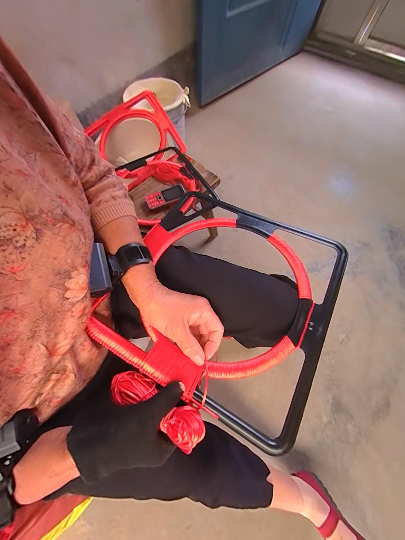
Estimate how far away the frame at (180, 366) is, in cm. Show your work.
Edges: (93, 305), (311, 386)
Real span parallel to the image plane ≈ 38.8 cm
Apparent span = √((311 − 93)² + (386 − 305)²) = 233 px
Focal length ≈ 190 px
Distance from the camera = focal length × real span / apparent span = 190 × 38.8 / 233 = 31.6 cm
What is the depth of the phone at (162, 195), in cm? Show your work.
Edges: (146, 203), (185, 190)
Real span parallel to the image plane ≈ 13.2 cm
Apparent span = √((185 − 146)² + (203 − 190)²) = 41 px
Distance from the camera = focal length × real span / apparent span = 190 × 13.2 / 41 = 61.2 cm
